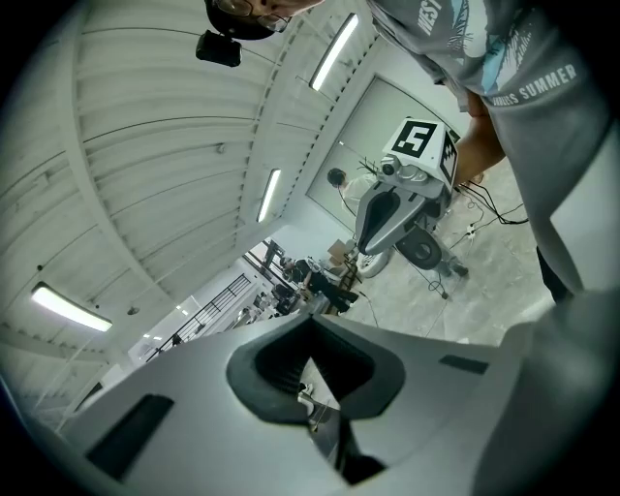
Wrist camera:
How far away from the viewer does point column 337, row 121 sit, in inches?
about 101.3 inches
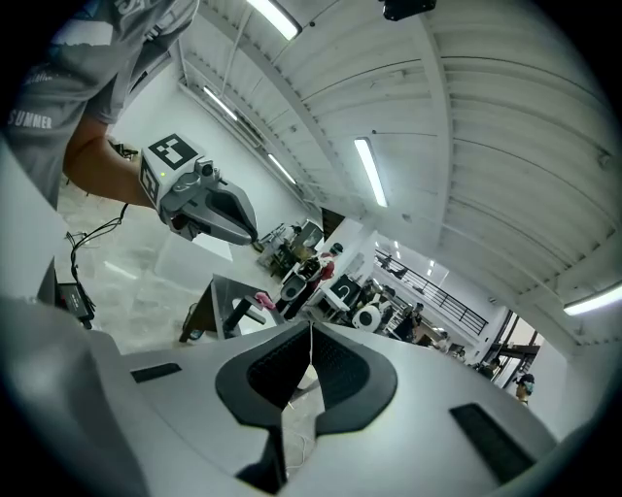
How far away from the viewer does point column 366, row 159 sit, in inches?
about 59.2 inches
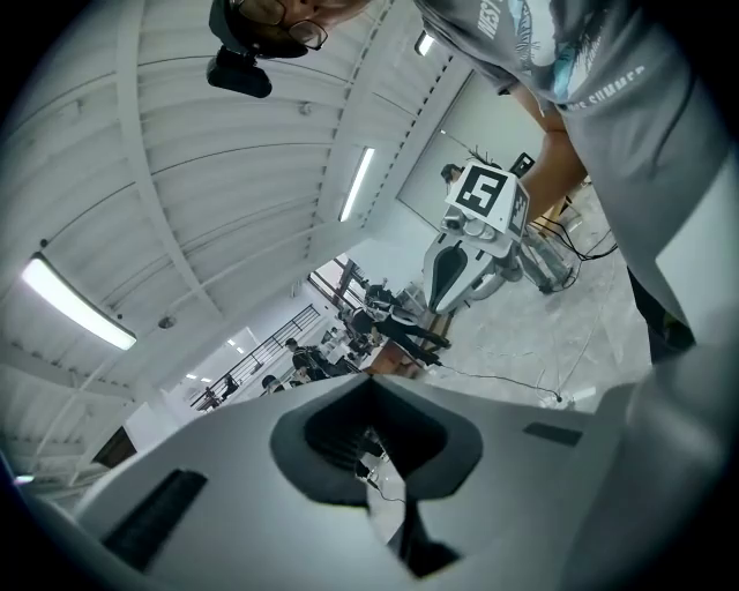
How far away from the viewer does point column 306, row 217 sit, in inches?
about 91.3 inches
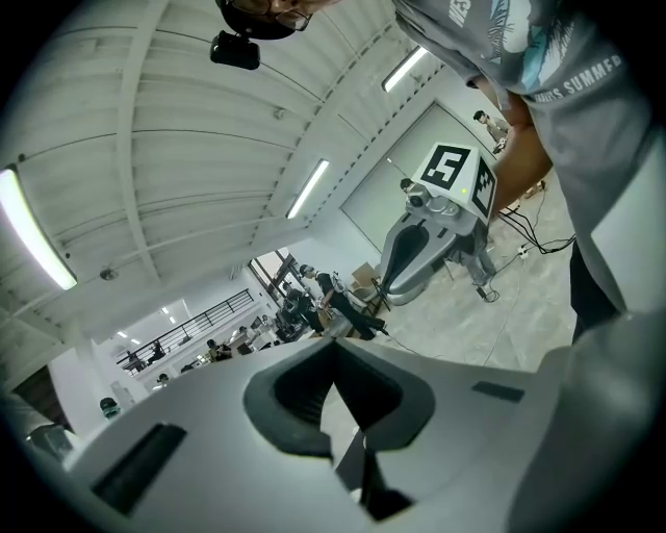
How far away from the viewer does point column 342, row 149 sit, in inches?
about 95.7 inches
